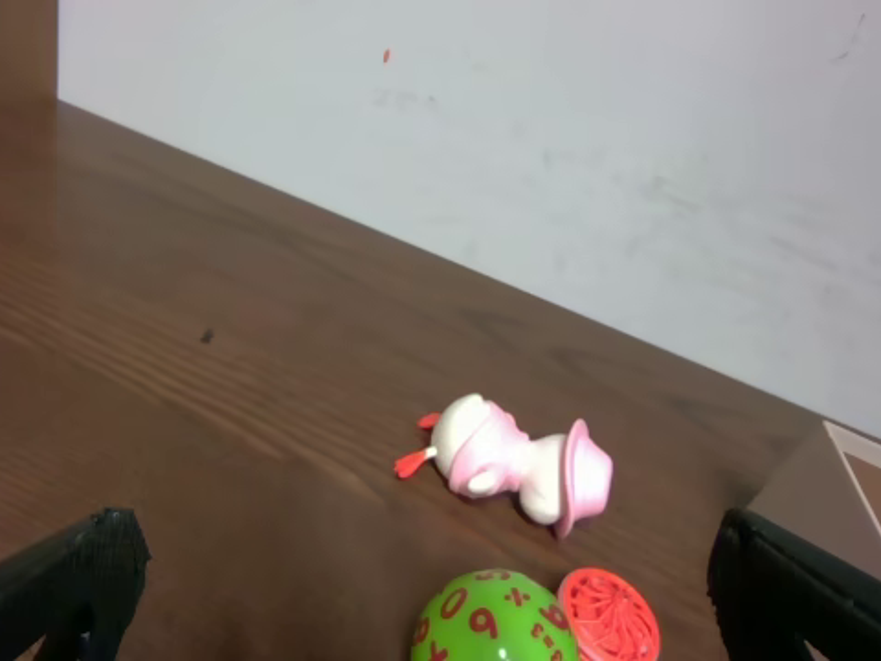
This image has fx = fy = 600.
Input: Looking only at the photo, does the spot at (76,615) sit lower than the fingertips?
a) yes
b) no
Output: a
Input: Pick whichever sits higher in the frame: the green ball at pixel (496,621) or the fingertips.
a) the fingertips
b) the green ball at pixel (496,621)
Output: a
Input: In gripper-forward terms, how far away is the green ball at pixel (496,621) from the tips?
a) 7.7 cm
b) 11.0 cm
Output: a
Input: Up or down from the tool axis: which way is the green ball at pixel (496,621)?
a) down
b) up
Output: a
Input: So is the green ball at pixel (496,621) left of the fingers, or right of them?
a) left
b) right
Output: b
